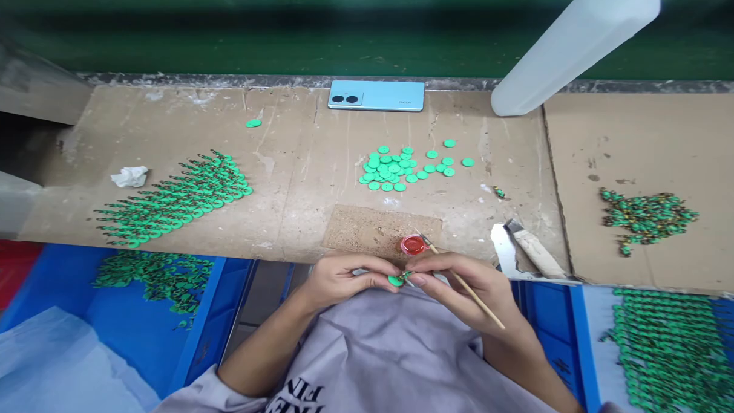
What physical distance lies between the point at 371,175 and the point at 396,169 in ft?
0.137

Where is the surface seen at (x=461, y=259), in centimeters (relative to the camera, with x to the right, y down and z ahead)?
(8.3, 6.3, 17.8)

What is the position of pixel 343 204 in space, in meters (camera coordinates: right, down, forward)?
(-0.037, -0.004, 0.293)

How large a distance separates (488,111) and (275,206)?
407mm

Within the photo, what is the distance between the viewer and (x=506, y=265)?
28.3 centimetres

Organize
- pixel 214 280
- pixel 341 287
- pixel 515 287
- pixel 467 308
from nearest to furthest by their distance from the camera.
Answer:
1. pixel 467 308
2. pixel 341 287
3. pixel 214 280
4. pixel 515 287

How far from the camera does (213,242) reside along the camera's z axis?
0.907 ft

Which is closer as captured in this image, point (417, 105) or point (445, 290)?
point (445, 290)

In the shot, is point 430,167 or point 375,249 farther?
point 430,167

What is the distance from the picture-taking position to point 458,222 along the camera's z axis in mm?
294

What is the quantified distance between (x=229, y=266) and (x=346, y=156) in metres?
0.394

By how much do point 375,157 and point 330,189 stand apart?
0.099 metres

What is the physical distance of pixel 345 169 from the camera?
1.014 ft

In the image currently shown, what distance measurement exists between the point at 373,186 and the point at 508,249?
0.225m

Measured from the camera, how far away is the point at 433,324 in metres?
0.324

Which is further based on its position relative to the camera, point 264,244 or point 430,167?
point 430,167

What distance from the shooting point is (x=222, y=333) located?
42.8 centimetres

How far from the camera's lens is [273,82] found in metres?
0.341

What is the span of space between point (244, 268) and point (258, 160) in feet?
1.172

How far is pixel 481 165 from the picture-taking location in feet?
1.034

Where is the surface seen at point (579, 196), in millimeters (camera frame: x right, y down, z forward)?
(309, -20, 305)

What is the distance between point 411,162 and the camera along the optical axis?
31.1 centimetres

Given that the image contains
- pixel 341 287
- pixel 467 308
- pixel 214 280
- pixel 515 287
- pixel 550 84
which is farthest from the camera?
pixel 515 287
